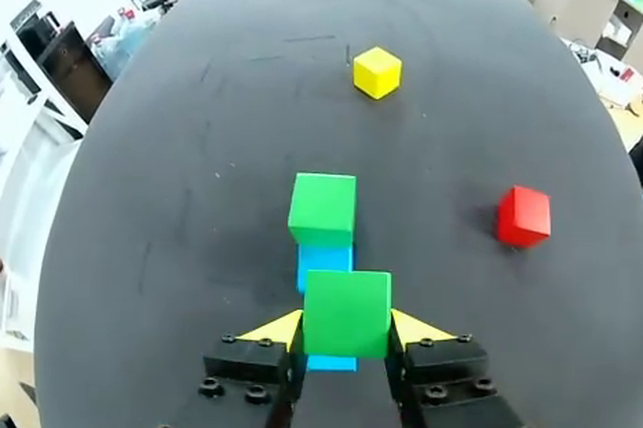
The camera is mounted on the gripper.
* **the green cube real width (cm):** 2.9
